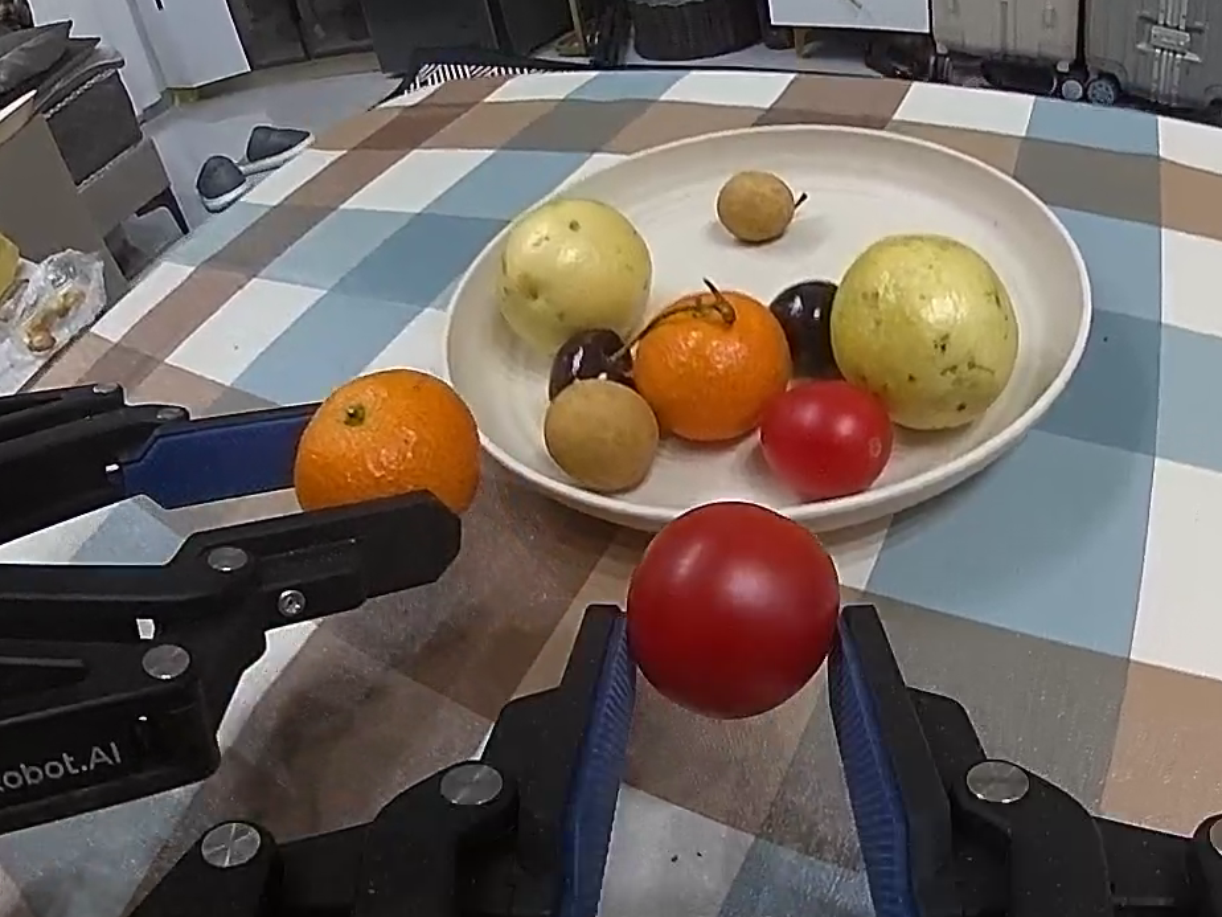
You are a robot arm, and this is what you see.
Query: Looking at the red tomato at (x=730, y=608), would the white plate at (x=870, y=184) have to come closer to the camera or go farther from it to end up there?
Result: closer
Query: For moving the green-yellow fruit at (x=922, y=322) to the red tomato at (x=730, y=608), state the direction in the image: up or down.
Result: down
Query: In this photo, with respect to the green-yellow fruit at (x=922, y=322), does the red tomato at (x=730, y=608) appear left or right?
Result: left
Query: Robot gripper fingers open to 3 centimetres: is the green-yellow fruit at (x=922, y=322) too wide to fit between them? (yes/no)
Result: yes
